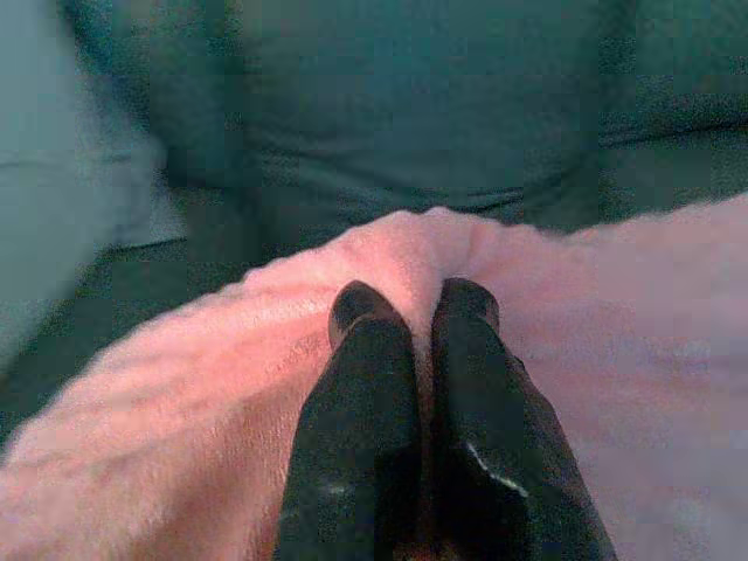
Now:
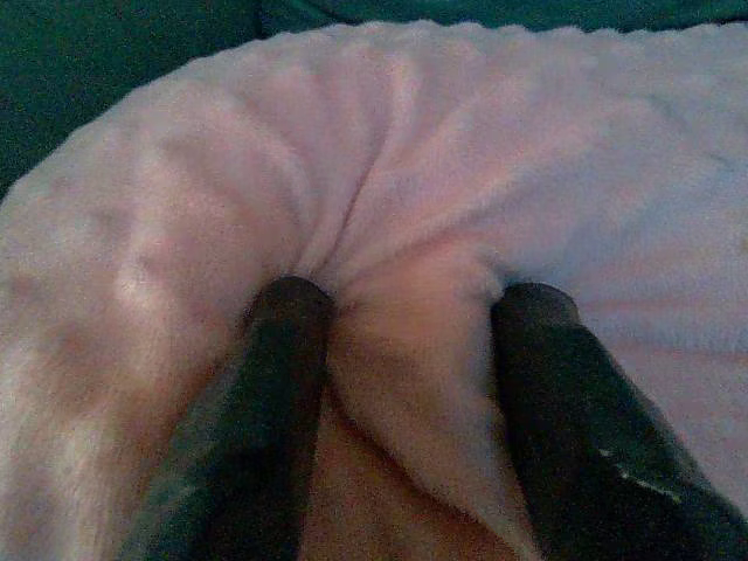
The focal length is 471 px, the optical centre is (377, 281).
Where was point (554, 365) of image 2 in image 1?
on the gripper
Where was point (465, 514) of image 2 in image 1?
out of view
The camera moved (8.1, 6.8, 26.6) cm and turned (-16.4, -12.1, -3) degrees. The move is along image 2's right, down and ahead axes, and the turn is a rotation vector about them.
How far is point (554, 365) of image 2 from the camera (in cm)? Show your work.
Match in image 1: it moves with the camera, so can't triangulate
Depth ~ 6.7 cm
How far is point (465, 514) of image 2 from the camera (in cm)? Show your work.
Match in image 1: out of view, so can't triangulate
Depth ~ 6.8 cm
